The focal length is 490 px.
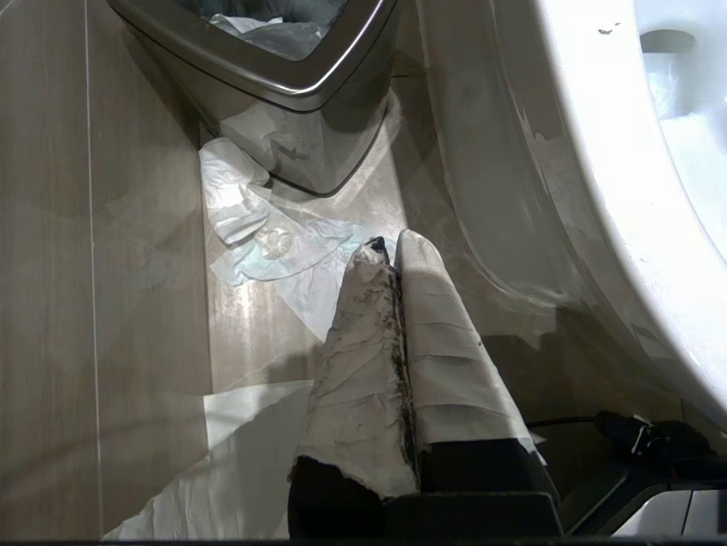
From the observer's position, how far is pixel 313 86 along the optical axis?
377 millimetres

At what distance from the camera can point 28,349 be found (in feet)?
0.992

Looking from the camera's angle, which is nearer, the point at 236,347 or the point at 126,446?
the point at 126,446

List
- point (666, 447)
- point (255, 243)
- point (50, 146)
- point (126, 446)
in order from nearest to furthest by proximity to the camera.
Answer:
point (50, 146) → point (126, 446) → point (666, 447) → point (255, 243)

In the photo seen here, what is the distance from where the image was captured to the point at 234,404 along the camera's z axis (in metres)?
0.620

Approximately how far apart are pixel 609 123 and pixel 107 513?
43.7 cm

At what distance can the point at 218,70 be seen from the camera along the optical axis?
38.4 centimetres

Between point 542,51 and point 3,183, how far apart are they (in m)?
0.320

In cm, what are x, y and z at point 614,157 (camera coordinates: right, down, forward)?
(12.3, -5.7, 24.7)

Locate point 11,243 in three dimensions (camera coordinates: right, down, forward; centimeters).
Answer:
(-21.7, -1.8, 29.4)

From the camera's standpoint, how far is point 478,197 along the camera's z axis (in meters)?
0.676

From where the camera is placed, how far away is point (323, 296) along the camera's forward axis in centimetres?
64.6

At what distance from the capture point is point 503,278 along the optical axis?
68.6 cm

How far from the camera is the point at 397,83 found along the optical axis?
2.356 feet

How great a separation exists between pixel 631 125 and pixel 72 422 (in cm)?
39.5

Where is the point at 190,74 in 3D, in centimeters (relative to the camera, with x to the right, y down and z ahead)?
(-15.4, -17.6, 43.3)

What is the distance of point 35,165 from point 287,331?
1.246 ft

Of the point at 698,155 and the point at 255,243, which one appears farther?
the point at 255,243

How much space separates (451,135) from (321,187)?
0.651 ft

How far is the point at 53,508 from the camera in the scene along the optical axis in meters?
0.313

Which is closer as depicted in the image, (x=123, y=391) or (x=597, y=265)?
(x=597, y=265)

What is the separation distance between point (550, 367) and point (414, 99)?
0.415 meters

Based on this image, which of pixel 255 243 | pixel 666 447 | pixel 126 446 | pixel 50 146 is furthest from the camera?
pixel 255 243
